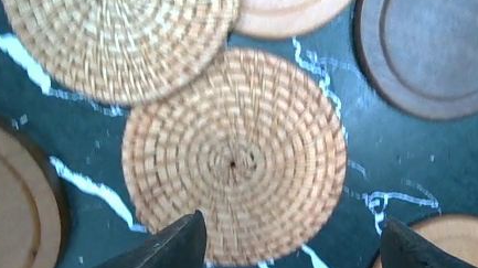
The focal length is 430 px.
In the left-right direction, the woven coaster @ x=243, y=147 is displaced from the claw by 23 mm to the left.
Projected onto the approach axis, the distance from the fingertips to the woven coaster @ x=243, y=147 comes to 58 mm.
